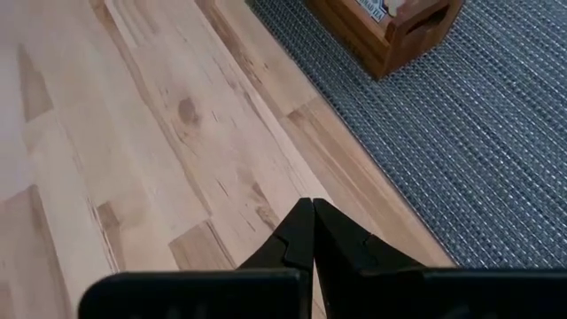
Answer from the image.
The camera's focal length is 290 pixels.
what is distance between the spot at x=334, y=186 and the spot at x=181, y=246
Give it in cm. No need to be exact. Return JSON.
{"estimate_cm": 13}
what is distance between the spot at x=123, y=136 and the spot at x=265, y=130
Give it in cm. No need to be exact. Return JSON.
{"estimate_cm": 14}
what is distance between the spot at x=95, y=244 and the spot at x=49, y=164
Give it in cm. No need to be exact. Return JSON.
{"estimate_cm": 10}
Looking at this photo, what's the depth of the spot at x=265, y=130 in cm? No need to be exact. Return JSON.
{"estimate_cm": 26}
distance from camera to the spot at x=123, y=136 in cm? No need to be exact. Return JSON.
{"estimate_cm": 27}
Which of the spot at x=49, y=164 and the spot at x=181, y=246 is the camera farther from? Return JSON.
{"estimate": "spot at x=49, y=164"}
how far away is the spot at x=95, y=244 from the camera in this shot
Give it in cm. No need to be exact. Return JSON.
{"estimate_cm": 24}
